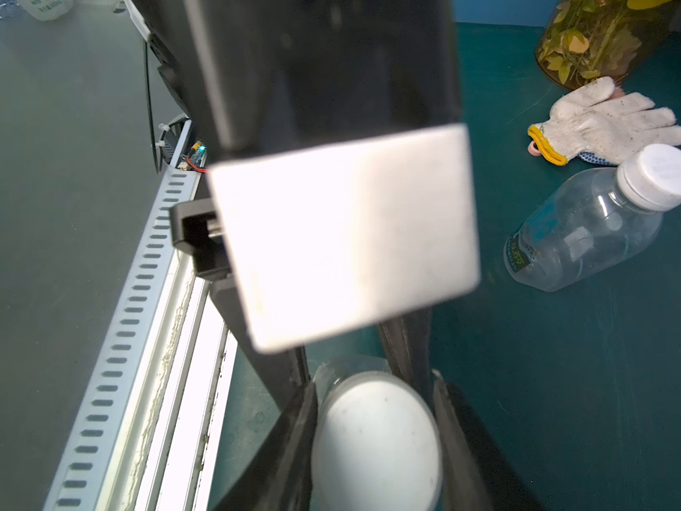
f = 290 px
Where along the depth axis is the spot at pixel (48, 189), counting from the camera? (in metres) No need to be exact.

About 0.38 m

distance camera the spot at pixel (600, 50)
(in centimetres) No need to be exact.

About 36 cm

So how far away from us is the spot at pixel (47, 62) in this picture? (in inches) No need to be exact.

About 18 in

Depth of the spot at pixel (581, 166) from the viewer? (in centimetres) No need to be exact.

About 35 cm

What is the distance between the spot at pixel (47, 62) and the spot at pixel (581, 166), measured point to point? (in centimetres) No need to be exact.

About 79 cm

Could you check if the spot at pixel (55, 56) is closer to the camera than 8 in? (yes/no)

No

